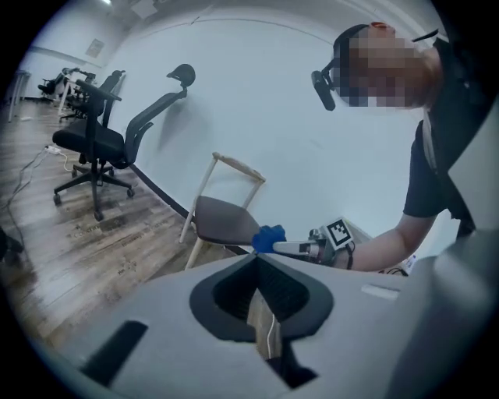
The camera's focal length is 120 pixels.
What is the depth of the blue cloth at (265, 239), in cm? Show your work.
True span ≈ 8.6 cm
Endpoints: (251, 240), (285, 238)
Span in pixels = √((285 - 251)² + (240 - 238)²) = 34 px
Distance from the camera = focal length × true span / span in pixels = 120 × 8.6 / 34 = 30.4 cm
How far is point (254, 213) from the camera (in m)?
0.884
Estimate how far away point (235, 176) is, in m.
0.854
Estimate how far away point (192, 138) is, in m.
0.850
